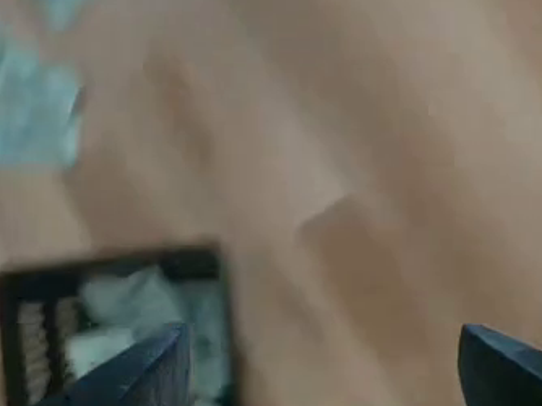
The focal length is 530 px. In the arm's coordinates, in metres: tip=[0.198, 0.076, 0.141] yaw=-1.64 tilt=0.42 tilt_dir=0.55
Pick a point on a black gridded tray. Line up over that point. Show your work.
Black gridded tray: pixel (43, 317)
Going straight down, the gripper lands at: (385, 283)
Error right in the picture ≈ -0.195 m
Error up in the picture ≈ -0.023 m
Picture right, in the arm's axes = (cos(yaw), sin(yaw)) = (cos(-1.64), sin(-1.64)) = (-0.069, -0.998)
Picture up, in the arm's axes = (-sin(yaw), cos(yaw)) = (0.998, -0.069)
Move = error right · picture right + error up · picture up = -0.195 · (-0.069, -0.998) + (-0.023) · (0.998, -0.069) = (-0.009, 0.196) m
Goal = tip + move = (0.198, 0.076) + (-0.009, 0.196) = (0.189, 0.272) m
Distance to move = √((-0.009)² + 0.196²) = 0.196 m
Lined up to begin with (within 0.02 m)? 0.196 ≥ 0.02, so no
